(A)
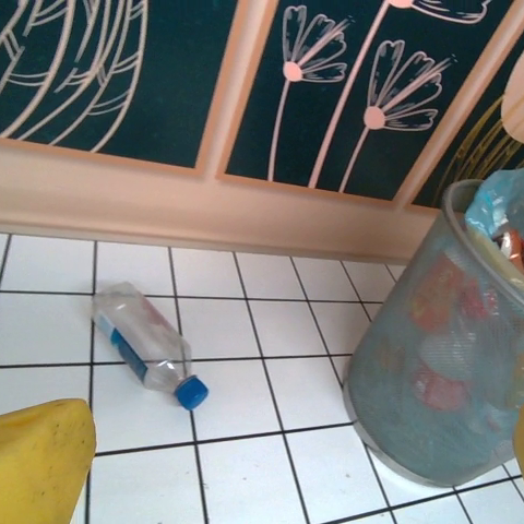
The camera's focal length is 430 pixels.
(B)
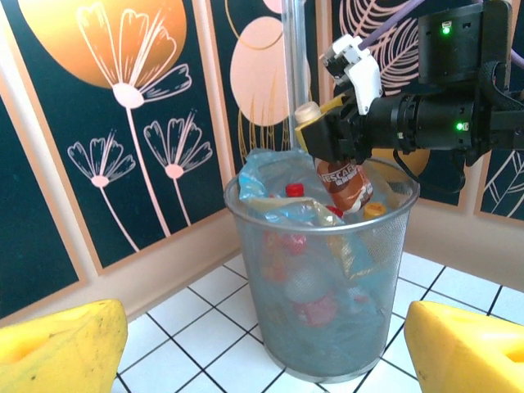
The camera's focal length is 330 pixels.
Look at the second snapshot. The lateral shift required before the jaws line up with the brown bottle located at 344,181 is 10.5 cm to the right.
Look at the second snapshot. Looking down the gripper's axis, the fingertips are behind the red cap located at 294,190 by 41.6 cm.
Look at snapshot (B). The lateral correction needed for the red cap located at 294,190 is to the right.
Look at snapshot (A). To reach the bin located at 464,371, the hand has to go right.
